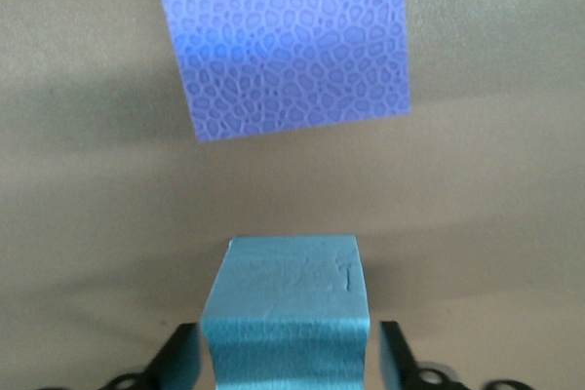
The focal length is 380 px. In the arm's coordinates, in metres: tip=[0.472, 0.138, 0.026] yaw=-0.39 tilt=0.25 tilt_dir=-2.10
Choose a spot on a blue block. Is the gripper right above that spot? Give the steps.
Blue block: at (288, 354)
Where the gripper would land: (289, 336)
Error right in the picture ≈ 0.002 m
Error up in the picture ≈ 0.017 m (as if seen from straight overhead; perspective puts the point's pixel below the landing spot)
Picture right, in the arm's axes = (cos(yaw), sin(yaw)) = (cos(-0.39), sin(-0.39)) = (0.925, -0.380)
Picture up, in the arm's axes = (-sin(yaw), cos(yaw)) = (0.380, 0.925)
Move = error right * picture right + error up * picture up = 0.002 * (0.925, -0.380) + 0.017 * (0.380, 0.925) = (0.008, 0.015) m
Goal = tip + move = (0.472, 0.138) + (0.008, 0.015) = (0.480, 0.153) m
Distance to move = sqrt(0.008^2 + 0.015^2) = 0.017 m
Lined up (within 0.02 m)? 0.017 < 0.02, so yes
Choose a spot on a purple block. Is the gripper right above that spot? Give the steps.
Purple block: at (288, 47)
Where the gripper would land: (289, 336)
Error right in the picture ≈ 0.006 m
Error up in the picture ≈ 0.117 m
Picture right, in the arm's axes = (cos(yaw), sin(yaw)) = (cos(-0.39), sin(-0.39)) = (0.925, -0.380)
Picture up, in the arm's axes = (-sin(yaw), cos(yaw)) = (0.380, 0.925)
Move = error right * picture right + error up * picture up = 0.006 * (0.925, -0.380) + 0.117 * (0.380, 0.925) = (0.050, 0.106) m
Goal = tip + move = (0.472, 0.138) + (0.050, 0.106) = (0.522, 0.244) m
Distance to move = sqrt(0.050^2 + 0.106^2) = 0.117 m
Lined up (within 0.02 m)? 0.117 >= 0.02, so no
